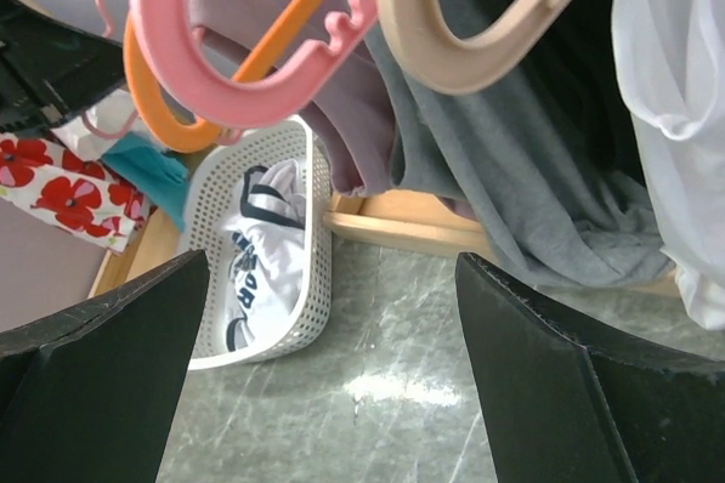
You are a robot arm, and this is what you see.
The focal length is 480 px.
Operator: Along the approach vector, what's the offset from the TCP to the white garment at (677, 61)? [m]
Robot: Still 0.106 meters.
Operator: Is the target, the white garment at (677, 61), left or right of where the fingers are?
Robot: Right, judging by the image.
